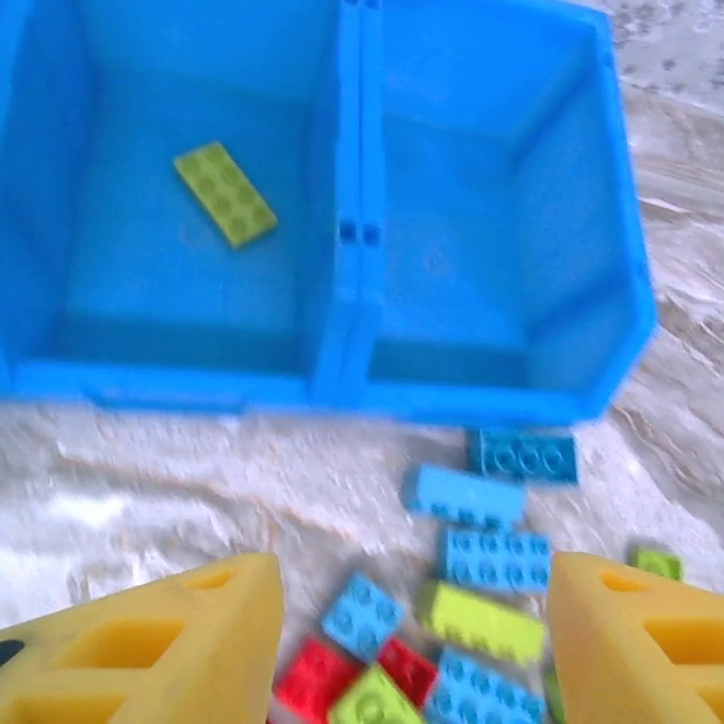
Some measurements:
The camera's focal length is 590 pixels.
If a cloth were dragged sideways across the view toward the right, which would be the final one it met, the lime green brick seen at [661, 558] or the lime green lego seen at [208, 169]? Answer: the lime green brick
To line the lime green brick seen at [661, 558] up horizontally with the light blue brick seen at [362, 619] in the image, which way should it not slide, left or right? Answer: right
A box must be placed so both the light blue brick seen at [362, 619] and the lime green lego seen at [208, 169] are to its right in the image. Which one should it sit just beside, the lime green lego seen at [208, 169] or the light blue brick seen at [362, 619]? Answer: the lime green lego
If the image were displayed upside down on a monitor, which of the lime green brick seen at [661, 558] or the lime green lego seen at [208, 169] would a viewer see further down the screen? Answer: the lime green lego
